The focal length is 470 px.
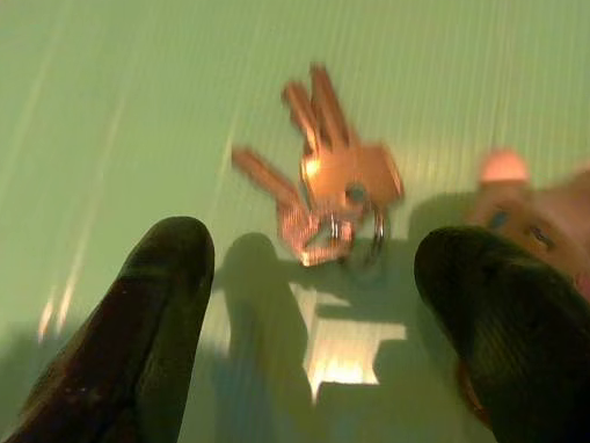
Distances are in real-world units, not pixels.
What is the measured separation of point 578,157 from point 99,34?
155mm

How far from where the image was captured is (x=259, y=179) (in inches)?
4.99

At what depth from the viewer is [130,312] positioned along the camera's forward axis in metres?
0.065

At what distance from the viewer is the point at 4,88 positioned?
16.7 cm

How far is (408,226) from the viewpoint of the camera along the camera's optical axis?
0.376 ft

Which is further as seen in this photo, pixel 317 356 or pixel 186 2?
pixel 186 2

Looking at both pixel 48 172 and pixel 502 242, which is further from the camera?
pixel 48 172

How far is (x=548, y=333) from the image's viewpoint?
66 millimetres

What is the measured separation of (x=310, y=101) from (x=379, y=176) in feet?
0.104

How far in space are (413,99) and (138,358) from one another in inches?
3.82

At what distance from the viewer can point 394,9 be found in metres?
0.135

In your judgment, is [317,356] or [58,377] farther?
[317,356]

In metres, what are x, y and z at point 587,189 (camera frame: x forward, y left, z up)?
(0.100, -0.063, 0.007)

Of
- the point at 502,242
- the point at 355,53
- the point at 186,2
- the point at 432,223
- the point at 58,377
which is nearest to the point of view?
the point at 58,377

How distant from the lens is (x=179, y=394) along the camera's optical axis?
0.243ft

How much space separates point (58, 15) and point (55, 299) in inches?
4.26

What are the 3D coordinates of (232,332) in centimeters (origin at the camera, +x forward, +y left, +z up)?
(12.2, 1.7, -2.9)

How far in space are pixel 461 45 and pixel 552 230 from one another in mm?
59

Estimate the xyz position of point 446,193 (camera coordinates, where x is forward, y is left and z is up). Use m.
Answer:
(0.114, -0.037, 0.007)

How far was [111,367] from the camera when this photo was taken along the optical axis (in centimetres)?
5.7

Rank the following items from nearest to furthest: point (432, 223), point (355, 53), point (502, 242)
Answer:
point (502, 242) → point (432, 223) → point (355, 53)

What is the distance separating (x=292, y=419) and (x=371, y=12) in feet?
0.375

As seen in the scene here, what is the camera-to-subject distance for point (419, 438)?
0.100m
